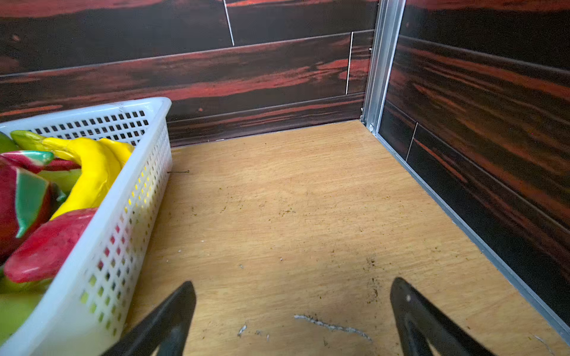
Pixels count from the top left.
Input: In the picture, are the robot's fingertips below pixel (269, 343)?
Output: no
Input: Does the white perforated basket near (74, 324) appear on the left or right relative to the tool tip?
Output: left
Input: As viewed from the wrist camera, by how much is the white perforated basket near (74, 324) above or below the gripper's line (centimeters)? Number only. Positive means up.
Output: -3.6
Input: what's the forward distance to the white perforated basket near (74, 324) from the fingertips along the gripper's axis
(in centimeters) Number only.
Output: 0.6
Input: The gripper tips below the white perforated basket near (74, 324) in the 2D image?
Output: no
